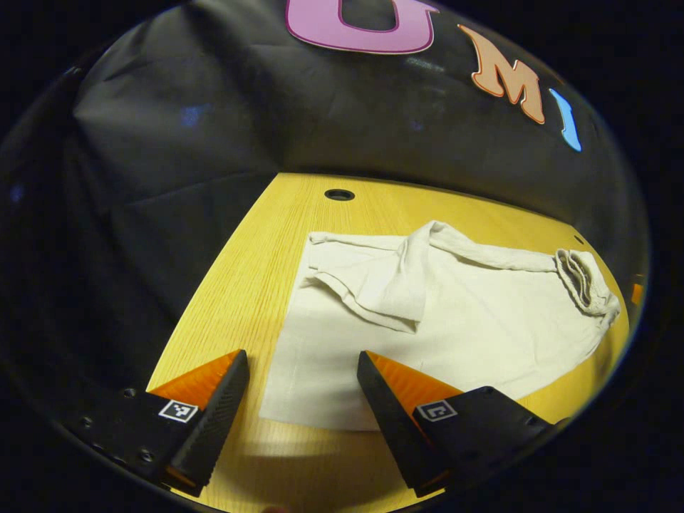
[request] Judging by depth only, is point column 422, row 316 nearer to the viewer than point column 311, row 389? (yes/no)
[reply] No.
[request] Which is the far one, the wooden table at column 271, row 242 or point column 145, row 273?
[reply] Point column 145, row 273.
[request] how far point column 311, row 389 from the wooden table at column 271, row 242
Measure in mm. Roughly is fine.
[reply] 194 mm.
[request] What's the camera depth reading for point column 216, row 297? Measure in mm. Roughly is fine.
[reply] 189 mm.
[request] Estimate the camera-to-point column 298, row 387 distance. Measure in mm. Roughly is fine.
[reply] 132 mm.
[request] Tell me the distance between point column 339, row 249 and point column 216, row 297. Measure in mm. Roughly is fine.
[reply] 144 mm.
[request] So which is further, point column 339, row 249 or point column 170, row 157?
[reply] Point column 170, row 157.
